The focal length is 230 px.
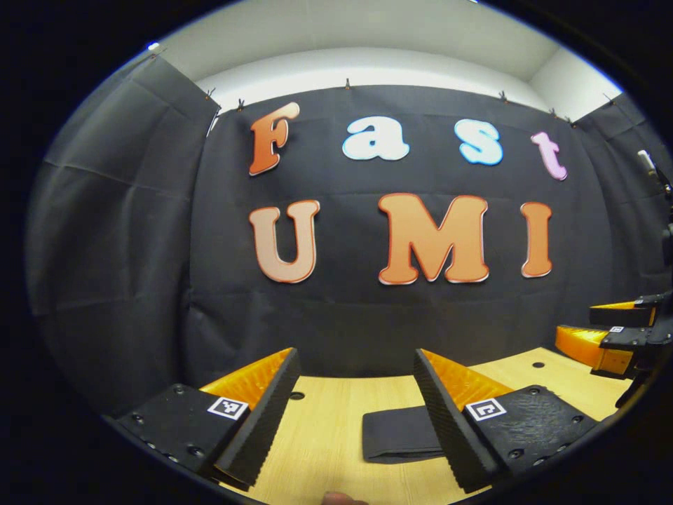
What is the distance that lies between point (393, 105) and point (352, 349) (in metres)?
0.891

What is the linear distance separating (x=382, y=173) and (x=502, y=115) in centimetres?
59.0

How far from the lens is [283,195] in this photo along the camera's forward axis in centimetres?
62.9

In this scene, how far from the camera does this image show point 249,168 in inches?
26.24

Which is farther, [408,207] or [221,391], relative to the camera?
[408,207]

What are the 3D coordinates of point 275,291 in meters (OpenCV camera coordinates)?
(-0.183, 0.131, 0.647)

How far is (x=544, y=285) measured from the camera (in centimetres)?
51.0

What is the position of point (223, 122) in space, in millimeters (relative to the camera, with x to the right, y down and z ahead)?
(-460, -576, 658)

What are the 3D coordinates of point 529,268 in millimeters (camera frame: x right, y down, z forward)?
(606, 55, 513)

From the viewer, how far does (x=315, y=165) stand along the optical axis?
0.611 metres

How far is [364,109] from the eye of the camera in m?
0.592

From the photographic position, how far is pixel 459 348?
22.29 inches

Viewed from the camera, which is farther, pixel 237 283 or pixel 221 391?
pixel 237 283

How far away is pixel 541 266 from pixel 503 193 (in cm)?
30.7

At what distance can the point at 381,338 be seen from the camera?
59.1 cm

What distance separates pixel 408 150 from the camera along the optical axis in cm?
57.1

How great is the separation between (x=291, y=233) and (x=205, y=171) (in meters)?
0.446

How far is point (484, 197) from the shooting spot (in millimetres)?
537

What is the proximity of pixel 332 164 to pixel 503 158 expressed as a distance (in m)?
0.559

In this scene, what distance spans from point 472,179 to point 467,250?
0.788ft
